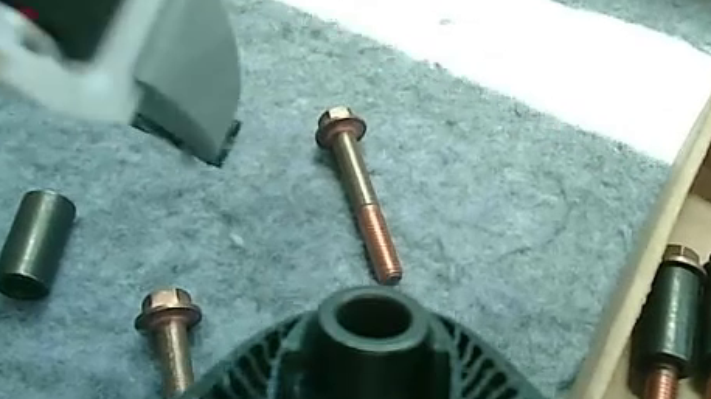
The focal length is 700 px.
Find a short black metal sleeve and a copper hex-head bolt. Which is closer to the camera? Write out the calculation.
Short black metal sleeve: pixel (36, 241), depth ≈ 23.2 cm
Copper hex-head bolt: pixel (340, 132), depth ≈ 27.2 cm
Compare the depths: 23.2 < 27.2
Answer: short black metal sleeve
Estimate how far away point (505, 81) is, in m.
0.313
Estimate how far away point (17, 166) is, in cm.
26.6
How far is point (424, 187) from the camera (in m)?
0.274
